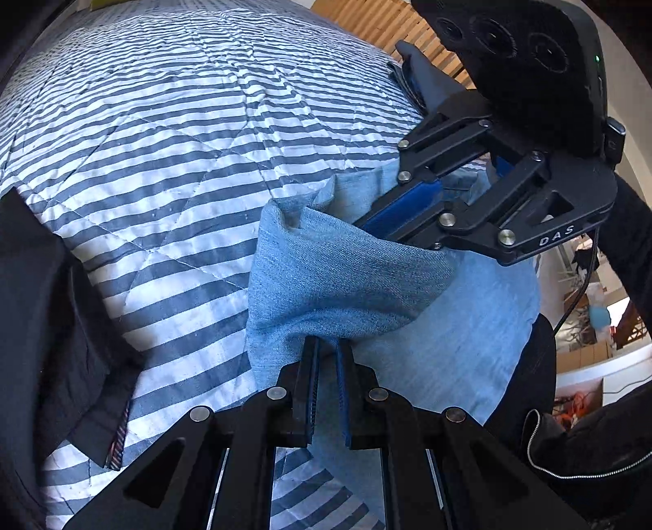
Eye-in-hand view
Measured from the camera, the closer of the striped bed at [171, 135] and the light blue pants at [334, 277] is the light blue pants.
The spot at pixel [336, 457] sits 125 mm from the camera.
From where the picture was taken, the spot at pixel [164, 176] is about 144 mm away.
